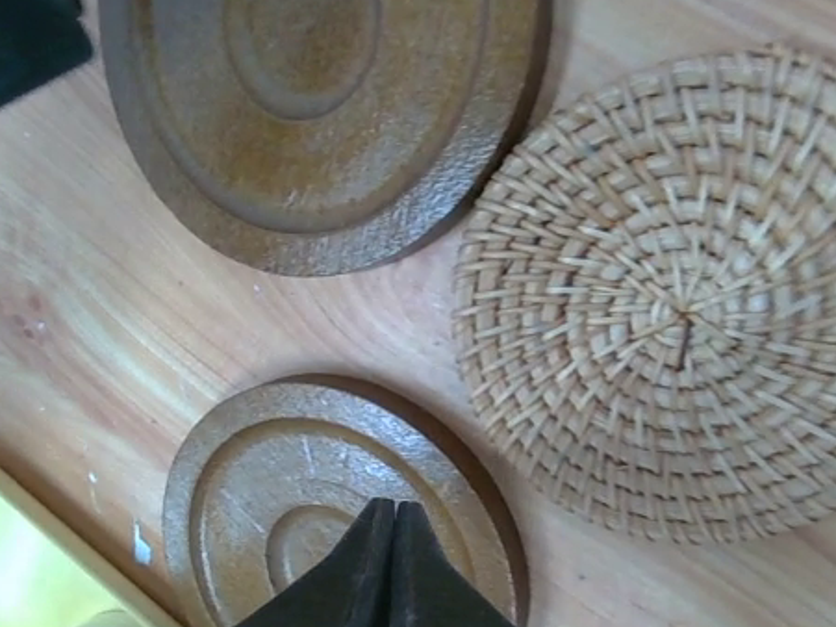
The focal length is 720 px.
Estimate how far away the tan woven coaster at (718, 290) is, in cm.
14.5
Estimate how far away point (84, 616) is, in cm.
25.4
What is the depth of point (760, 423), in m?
0.15
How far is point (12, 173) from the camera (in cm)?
21.5
